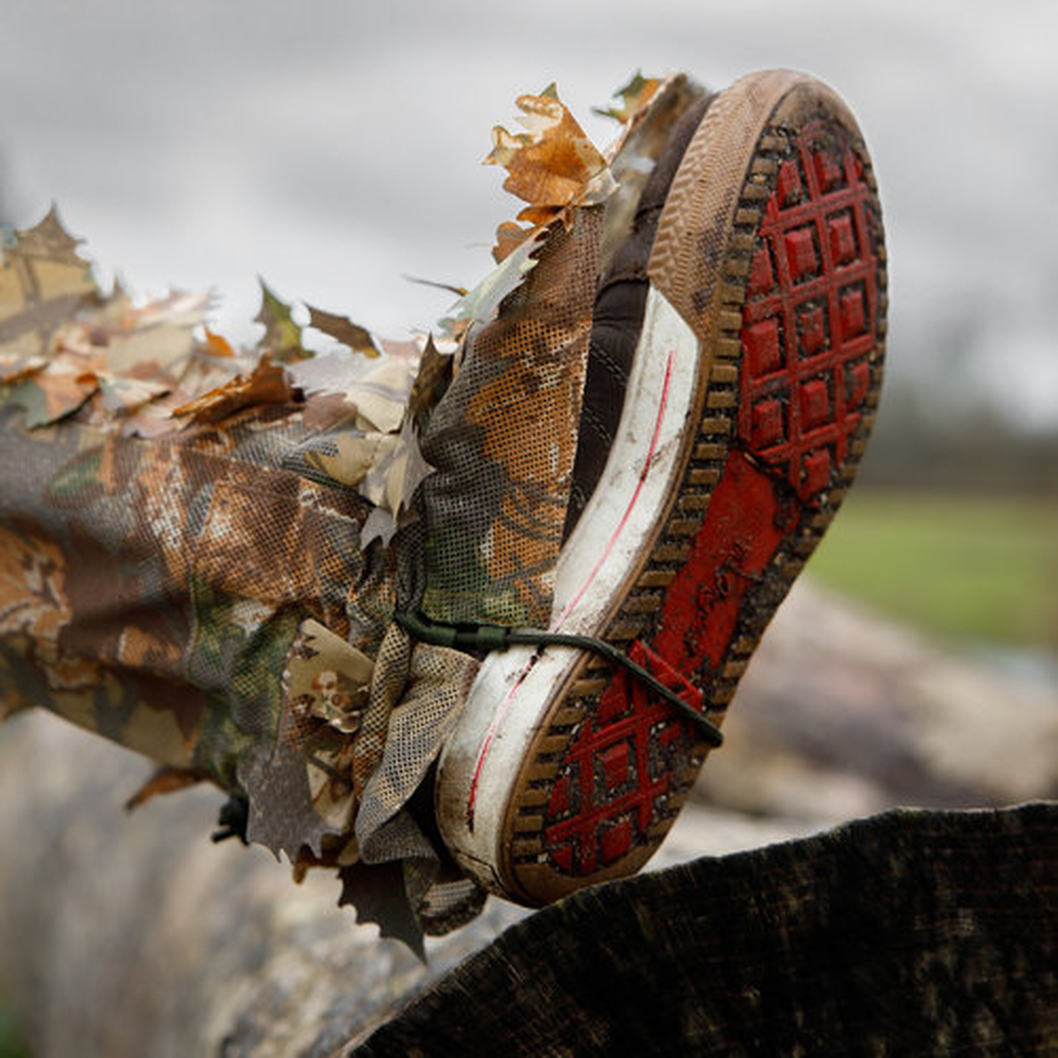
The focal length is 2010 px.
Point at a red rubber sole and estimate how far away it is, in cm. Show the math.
Position in the image: (728, 498)
Edge pixels: (551, 898), (855, 130)
Apparent span = √((855 − 551)² + (898 − 130)²) = 826 px
True span ≈ 27.7 cm
Distance = focal length × true span / apparent span = 2010 × 27.7 / 826 = 67.4 cm
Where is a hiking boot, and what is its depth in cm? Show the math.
Position in the image: (678, 489)
Edge pixels: (525, 902), (817, 83)
Apparent span = √((817 − 525)² + (902 − 83)²) = 869 px
True span ≈ 28.9 cm
Distance = focal length × true span / apparent span = 2010 × 28.9 / 869 = 66.8 cm
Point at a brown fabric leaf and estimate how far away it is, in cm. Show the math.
Position in the image: (546, 168)
Edge pixels: (508, 254), (553, 85)
Apparent span = √((553 − 508)² + (254 − 85)²) = 175 px
True span ≈ 5.7 cm
Distance = focal length × true span / apparent span = 2010 × 5.7 / 175 = 65.5 cm
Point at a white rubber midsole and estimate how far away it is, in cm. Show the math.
Position in the image: (574, 595)
Edge pixels: (455, 853), (692, 333)
Apparent span = √((692 − 455)² + (853 − 333)²) = 571 px
True span ≈ 18.8 cm
Distance = focal length × true span / apparent span = 2010 × 18.8 / 571 = 66.2 cm
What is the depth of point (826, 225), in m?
0.67
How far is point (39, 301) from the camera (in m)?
0.78
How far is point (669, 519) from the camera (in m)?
0.66
